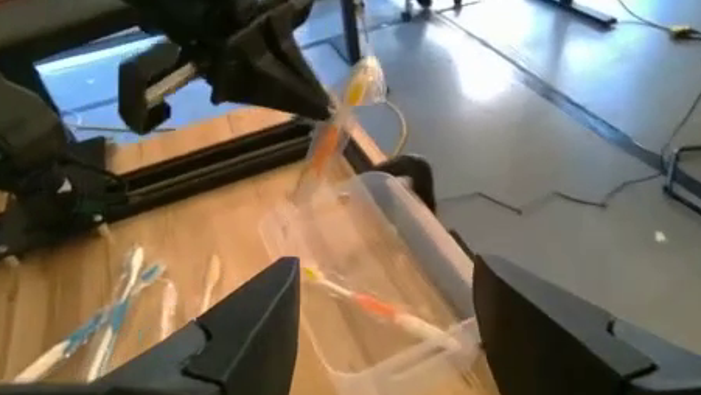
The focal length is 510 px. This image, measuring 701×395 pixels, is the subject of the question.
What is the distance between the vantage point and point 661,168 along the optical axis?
186.2cm

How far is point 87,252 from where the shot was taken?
1.923ft

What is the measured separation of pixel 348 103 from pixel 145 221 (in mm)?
387

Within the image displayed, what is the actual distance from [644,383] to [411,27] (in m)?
3.296

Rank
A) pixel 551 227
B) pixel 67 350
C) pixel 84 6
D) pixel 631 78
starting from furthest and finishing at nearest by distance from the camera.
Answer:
pixel 631 78, pixel 551 227, pixel 84 6, pixel 67 350

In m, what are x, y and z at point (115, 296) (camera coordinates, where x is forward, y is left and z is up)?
(0.525, 0.246, -0.103)

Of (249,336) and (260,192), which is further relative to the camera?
(260,192)

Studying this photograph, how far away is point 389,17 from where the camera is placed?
3.293 m

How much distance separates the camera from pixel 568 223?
171.8 centimetres

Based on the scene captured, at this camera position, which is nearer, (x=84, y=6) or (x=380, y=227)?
(x=380, y=227)

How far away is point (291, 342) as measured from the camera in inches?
3.69

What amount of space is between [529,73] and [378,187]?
222.6 cm

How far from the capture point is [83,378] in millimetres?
454

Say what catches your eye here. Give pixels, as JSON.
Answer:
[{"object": "clear bin", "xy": [383, 280]}]

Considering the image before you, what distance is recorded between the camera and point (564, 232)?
168.1 centimetres

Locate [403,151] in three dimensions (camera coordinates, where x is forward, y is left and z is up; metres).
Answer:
(2.149, -0.224, 0.197)

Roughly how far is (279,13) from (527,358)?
0.989 ft

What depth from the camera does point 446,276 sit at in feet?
1.570
